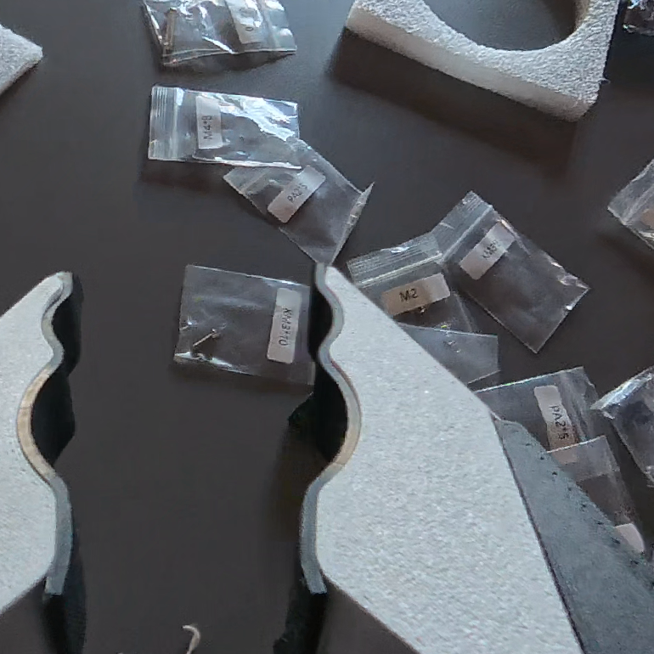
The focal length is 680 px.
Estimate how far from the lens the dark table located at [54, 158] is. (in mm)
263 mm
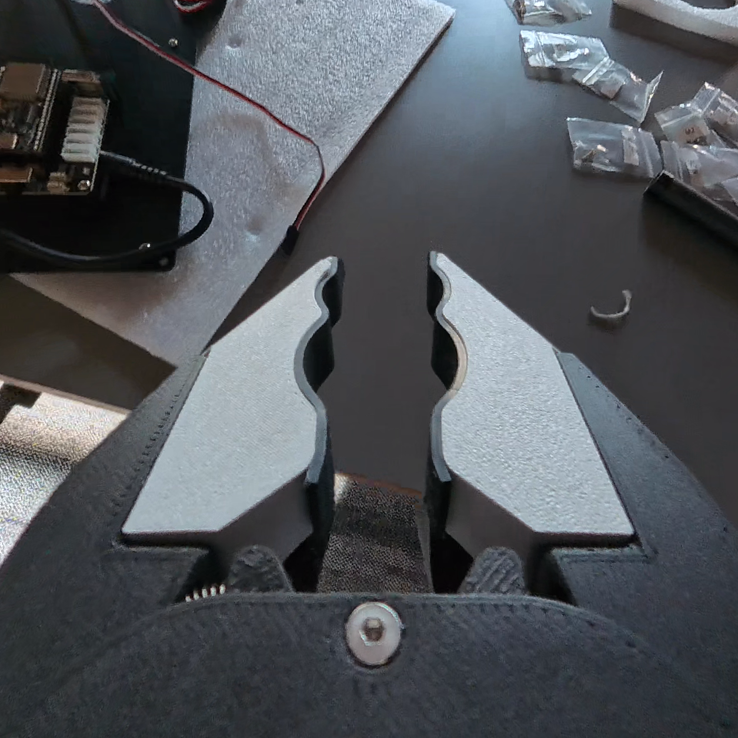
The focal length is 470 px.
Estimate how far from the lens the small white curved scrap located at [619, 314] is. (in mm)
251 mm
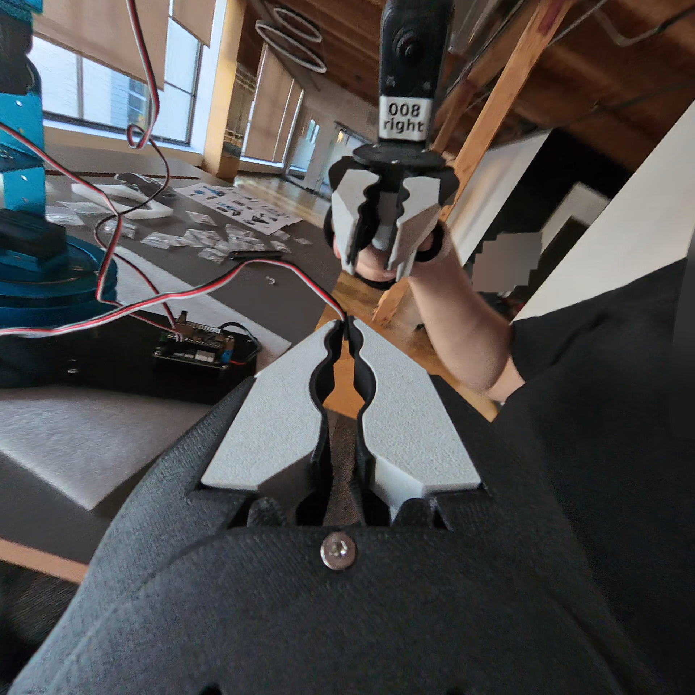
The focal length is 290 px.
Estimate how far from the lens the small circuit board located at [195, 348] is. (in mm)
299 mm
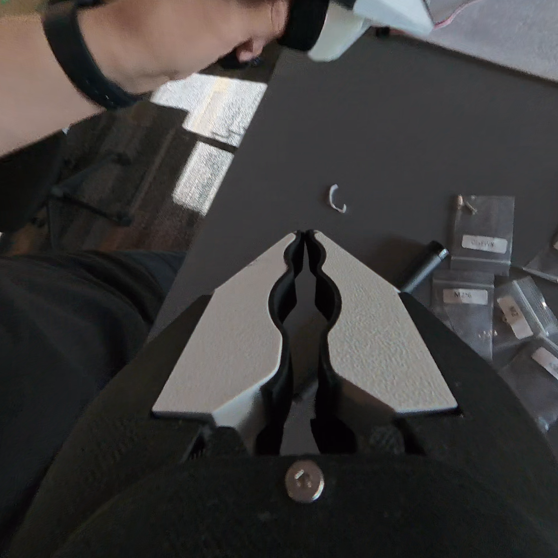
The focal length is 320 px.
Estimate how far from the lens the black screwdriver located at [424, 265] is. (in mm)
224 mm
